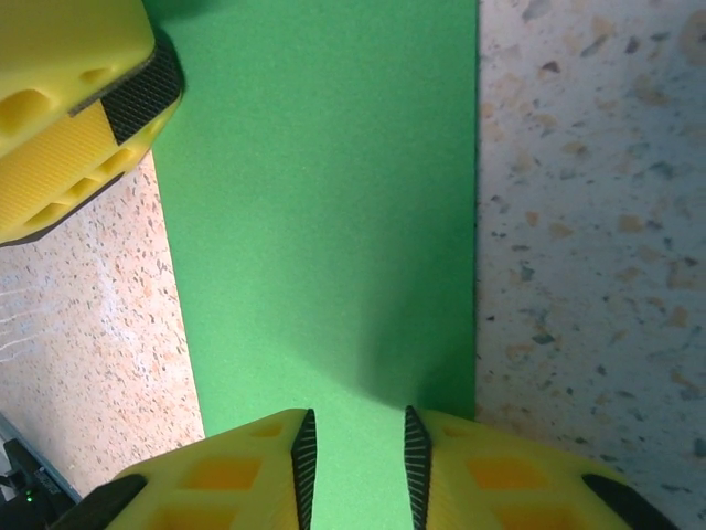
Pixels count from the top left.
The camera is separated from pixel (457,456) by 2.7 inches.
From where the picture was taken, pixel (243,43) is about 3.7 inches away.
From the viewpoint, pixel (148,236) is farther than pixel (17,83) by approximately 3.2 inches.
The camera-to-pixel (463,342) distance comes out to 3.3 inches.
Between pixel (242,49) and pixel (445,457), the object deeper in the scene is pixel (242,49).
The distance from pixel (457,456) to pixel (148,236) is 4.8 inches.
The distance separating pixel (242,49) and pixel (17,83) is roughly 1.8 inches.
